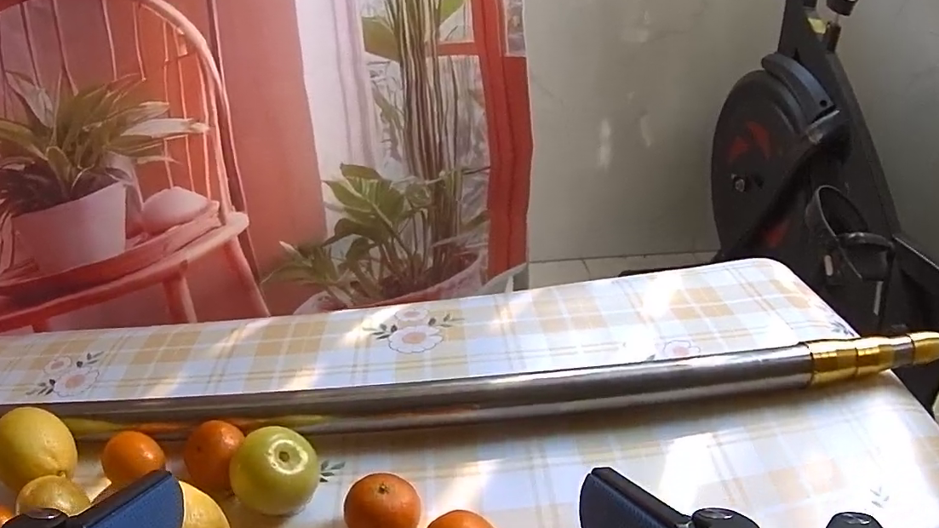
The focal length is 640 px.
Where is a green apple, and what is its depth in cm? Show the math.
Pixel: (275, 466)
Endpoints: (255, 510), (294, 431)
Span in the image = sqrt((294 - 255)^2 + (510 - 431)^2) = 88 px
True span ≈ 4.6 cm
Distance = focal length * true span / span in the image = 640 * 4.6 / 88 = 33.5 cm
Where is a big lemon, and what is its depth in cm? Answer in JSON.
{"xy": [29, 443], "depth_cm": 32.9}
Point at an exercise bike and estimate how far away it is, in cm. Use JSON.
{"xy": [786, 123], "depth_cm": 91.6}
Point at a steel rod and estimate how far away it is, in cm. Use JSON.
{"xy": [464, 400], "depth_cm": 35.8}
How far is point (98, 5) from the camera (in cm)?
58.3
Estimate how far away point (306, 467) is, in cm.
31.9
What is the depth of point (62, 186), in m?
0.65
